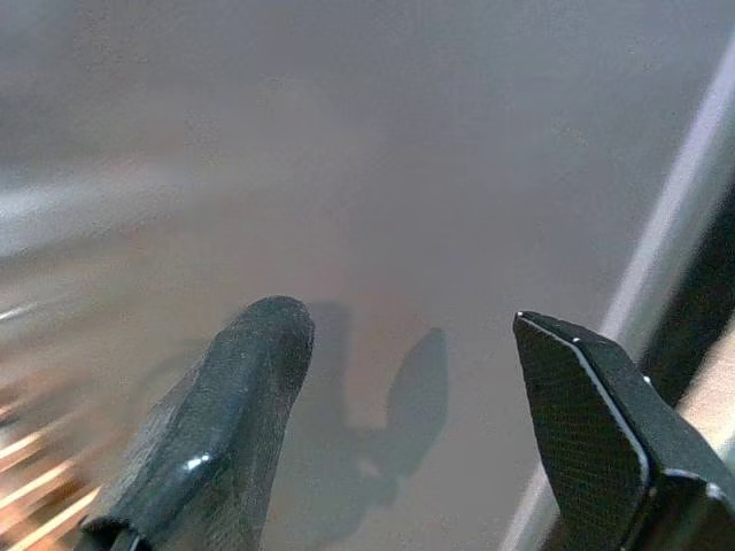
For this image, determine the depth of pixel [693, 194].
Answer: 112 mm.
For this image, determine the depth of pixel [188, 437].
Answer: 59 mm.
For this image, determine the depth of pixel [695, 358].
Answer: 128 mm.
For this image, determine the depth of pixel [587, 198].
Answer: 123 mm.
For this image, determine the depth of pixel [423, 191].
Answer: 146 mm.
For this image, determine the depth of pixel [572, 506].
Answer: 75 mm.
